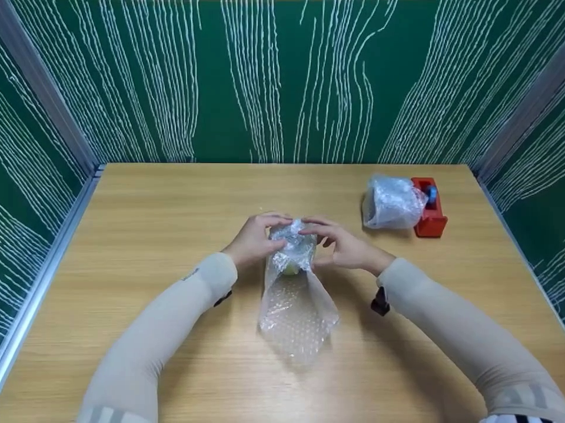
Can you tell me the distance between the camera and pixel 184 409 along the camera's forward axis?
1.743 ft

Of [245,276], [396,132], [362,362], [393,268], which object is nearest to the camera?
[393,268]

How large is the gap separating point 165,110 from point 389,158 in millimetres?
659

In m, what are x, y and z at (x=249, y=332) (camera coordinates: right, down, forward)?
(-0.067, 0.246, 0.624)

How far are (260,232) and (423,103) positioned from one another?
56.3 cm

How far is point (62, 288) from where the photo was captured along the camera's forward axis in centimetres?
67.8

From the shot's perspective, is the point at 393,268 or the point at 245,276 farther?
the point at 245,276

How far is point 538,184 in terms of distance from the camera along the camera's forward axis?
2.647ft

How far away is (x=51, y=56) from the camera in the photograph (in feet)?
2.284

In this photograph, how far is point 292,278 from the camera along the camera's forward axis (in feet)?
2.317

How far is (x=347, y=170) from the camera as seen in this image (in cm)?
93.7

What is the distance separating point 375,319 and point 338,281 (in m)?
0.108

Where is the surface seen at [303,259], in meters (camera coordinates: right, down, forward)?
(0.039, 0.092, 0.593)

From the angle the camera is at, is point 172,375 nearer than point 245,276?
Yes

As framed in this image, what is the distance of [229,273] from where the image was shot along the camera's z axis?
54.4 centimetres

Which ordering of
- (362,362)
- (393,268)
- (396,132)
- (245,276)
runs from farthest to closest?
(396,132)
(245,276)
(362,362)
(393,268)

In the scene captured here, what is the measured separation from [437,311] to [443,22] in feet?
1.932

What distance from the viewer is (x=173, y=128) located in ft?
2.814

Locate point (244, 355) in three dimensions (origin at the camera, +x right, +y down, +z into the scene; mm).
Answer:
(-73, 277, 595)

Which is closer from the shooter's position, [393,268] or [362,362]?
[393,268]

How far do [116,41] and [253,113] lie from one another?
1.124ft

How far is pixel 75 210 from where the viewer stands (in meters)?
0.857

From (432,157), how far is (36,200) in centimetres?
109.3
